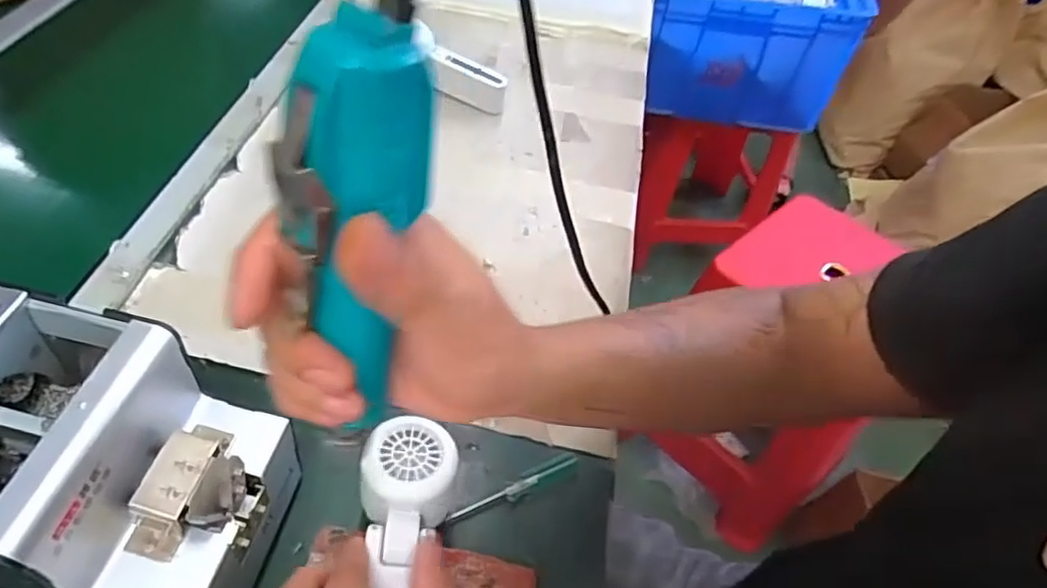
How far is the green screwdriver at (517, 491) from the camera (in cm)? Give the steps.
Edges: (441, 529), (577, 458)
Actual size across the view ≈ 10.4 cm
Size in pixels = √((577 − 441)² + (529 − 458)²) = 153 px
Focal length ≈ 630 px
Distance = focal length × actual size ÷ size in pixels = 630 × 10.4 ÷ 153 = 42.8 cm
